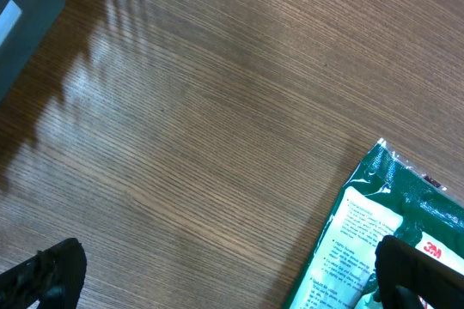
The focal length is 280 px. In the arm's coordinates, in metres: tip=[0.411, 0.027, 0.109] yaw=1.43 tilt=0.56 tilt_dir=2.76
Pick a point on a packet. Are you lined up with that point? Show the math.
Packet: at (393, 202)
Going straight down, the gripper lands at: (206, 212)
Offset right in the picture ≈ 0.150 m
Offset up in the picture ≈ 0.009 m
Picture right, in the arm's axes = (cos(yaw), sin(yaw)) = (cos(1.43), sin(1.43)) = (0.140, 0.990)
Picture up, in the arm's axes = (-sin(yaw), cos(yaw)) = (-0.990, 0.140)
Move = offset right × picture right + offset up × picture up = 0.150 × (0.140, 0.990) + 0.009 × (-0.990, 0.140) = (0.012, 0.150) m
New position = tip + move = (0.411, 0.027) + (0.012, 0.150) = (0.423, 0.177) m
Distance to move = √(0.012² + 0.150²) = 0.150 m
Lined up (within 0.02 m)? 0.150 ≥ 0.02, so no
